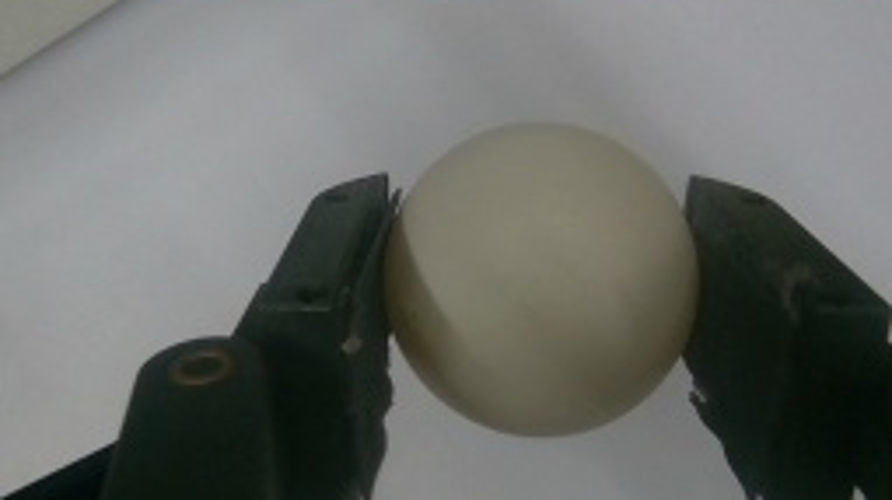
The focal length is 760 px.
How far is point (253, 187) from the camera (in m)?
0.266
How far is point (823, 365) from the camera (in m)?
0.073
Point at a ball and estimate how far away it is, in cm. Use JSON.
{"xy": [540, 263], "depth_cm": 8.8}
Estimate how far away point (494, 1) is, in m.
0.291
